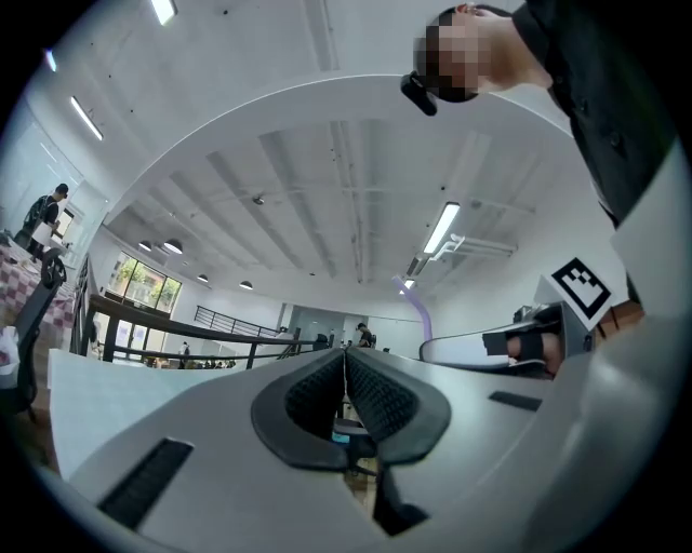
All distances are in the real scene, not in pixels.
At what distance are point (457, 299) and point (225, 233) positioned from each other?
7.305 m

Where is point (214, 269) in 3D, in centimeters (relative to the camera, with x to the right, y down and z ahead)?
(-605.4, -12.7, 643.9)

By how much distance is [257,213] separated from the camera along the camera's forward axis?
3.612m

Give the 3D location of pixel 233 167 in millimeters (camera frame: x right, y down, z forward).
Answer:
(-2119, -1991, 2430)

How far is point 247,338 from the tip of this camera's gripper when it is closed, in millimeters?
1817

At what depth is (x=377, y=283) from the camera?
20.057 feet

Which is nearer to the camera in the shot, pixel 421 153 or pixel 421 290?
pixel 421 153

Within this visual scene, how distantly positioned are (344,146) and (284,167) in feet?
3.868

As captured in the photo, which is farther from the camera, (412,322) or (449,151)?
(412,322)

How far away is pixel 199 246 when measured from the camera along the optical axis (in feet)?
17.025

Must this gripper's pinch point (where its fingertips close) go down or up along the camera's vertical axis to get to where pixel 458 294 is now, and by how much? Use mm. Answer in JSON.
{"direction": "down", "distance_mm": 582}

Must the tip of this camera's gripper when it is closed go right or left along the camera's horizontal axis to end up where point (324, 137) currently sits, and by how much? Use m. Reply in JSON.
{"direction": "left", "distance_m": 0.277}

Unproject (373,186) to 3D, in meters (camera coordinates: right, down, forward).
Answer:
(0.457, -1.355, 2.369)

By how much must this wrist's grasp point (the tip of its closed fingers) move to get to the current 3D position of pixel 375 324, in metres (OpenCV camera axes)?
(1.095, 1.800, 5.430)

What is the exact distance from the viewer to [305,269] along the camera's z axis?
6.370 meters

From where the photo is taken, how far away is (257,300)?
20.207 ft

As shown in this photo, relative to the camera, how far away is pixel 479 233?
8.299 ft

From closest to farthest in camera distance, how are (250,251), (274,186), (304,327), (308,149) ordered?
(308,149) → (274,186) → (250,251) → (304,327)

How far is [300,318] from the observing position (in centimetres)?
620.9

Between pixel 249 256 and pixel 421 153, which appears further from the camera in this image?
pixel 249 256

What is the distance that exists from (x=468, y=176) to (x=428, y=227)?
1338 millimetres

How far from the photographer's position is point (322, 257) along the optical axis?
16.339 ft

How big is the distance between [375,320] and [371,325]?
246mm

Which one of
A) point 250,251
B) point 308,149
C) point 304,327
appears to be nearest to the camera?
point 308,149

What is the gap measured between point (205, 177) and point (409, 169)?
396.0 cm

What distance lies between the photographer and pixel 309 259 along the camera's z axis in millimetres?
5640

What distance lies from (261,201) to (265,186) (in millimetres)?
1031
